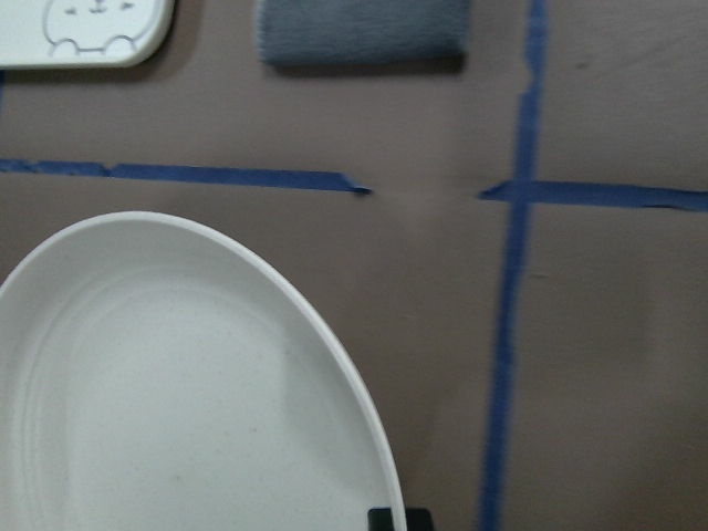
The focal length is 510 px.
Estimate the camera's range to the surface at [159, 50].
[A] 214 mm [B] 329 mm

[B]

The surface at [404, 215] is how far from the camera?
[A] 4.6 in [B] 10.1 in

[B]

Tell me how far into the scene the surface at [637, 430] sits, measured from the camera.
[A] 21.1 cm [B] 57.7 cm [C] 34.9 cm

[A]

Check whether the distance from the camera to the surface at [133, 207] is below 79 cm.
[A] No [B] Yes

[B]

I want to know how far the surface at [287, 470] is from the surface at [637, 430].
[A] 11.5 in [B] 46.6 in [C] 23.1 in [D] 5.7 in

[D]

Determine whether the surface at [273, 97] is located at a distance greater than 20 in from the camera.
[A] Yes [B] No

[B]

